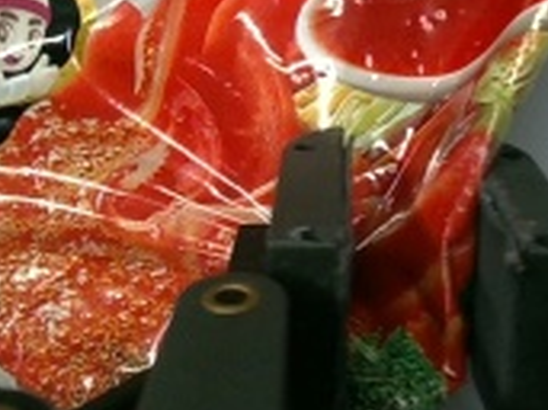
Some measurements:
camera depth of the packet at (184,75) (cm): 13.0
shallower of point (168,296) and point (415,408): point (415,408)
more distant: point (11,225) or point (132,401): point (11,225)
